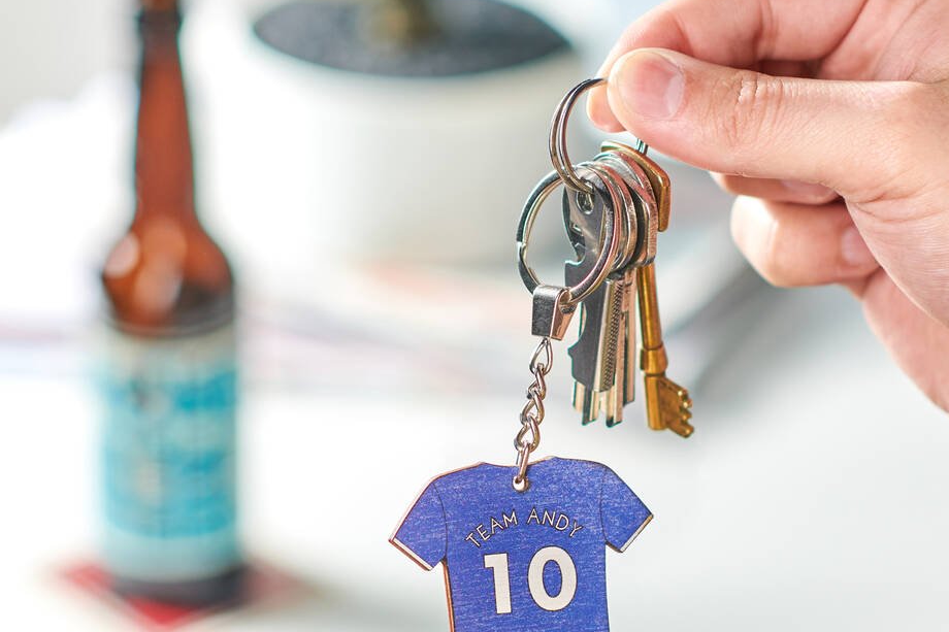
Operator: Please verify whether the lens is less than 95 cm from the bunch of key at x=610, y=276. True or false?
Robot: true
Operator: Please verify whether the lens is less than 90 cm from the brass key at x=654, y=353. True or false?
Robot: true
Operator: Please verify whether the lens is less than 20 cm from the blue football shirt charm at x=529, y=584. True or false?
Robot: false
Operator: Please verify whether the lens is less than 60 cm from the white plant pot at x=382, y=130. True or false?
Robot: false
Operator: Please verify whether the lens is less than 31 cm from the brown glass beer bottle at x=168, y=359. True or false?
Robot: false
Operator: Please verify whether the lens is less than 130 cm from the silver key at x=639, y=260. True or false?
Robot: true
